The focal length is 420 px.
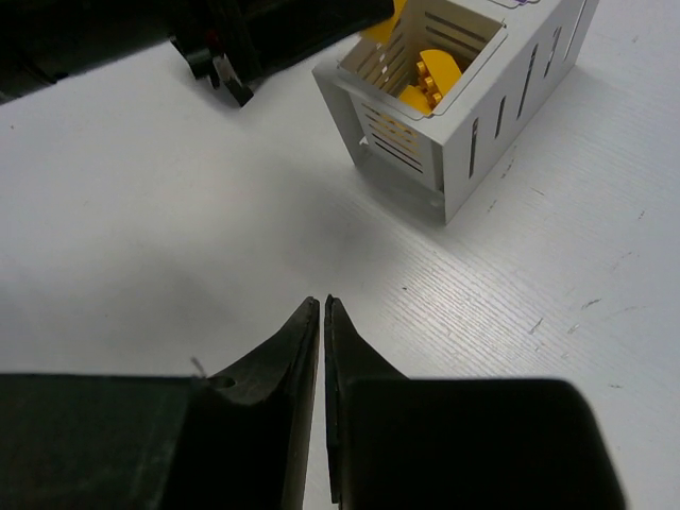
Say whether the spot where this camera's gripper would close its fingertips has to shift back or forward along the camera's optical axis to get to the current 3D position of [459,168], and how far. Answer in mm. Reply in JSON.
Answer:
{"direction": "forward", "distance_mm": 139}

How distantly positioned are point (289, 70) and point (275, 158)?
0.357 ft

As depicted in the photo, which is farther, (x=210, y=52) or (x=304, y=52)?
(x=304, y=52)

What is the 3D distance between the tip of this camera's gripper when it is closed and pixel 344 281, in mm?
216

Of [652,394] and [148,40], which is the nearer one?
[148,40]

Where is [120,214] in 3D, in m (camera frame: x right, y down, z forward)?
(-0.243, -0.052, 0.457)

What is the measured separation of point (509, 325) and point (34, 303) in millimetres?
486

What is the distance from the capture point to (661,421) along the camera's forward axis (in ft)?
0.91

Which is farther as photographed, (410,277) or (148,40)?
(410,277)

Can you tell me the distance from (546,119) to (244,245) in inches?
11.67

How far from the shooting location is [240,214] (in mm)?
415

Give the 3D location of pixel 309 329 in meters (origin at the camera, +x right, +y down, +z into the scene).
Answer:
(-0.008, 0.019, 0.113)

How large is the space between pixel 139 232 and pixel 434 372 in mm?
332

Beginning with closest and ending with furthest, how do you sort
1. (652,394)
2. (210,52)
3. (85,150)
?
(210,52), (652,394), (85,150)

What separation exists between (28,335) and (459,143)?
47.5 cm

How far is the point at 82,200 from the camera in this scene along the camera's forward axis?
0.48 meters

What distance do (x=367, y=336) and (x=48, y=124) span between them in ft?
1.65

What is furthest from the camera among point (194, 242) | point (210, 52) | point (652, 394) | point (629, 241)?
point (194, 242)

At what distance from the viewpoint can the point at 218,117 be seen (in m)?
0.46

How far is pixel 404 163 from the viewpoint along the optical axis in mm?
338

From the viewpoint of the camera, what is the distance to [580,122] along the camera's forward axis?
0.35 meters

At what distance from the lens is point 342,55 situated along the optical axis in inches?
10.72

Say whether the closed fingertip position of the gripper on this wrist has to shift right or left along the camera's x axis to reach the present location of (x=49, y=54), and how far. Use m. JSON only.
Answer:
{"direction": "left", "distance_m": 0.108}

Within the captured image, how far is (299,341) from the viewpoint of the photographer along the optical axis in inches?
3.99

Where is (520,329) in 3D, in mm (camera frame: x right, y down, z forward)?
(138, 53, 317)

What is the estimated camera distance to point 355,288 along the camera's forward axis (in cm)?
36.1

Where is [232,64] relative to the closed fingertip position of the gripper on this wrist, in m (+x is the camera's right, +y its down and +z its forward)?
(-0.039, -0.100, 0.025)
